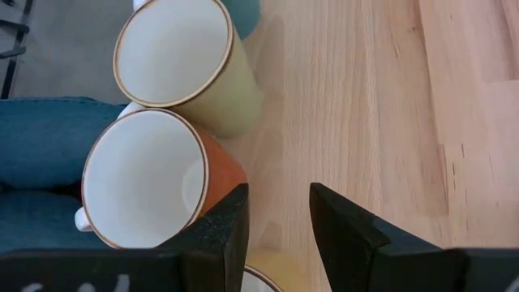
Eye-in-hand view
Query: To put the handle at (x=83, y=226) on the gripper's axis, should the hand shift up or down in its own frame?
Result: down
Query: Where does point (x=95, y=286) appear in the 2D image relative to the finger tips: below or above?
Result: below
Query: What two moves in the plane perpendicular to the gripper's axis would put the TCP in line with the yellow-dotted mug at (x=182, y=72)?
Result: 6.4 cm left, then 4.0 cm up
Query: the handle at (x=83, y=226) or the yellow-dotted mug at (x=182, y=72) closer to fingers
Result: the yellow-dotted mug
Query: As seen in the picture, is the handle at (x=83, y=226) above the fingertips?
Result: no
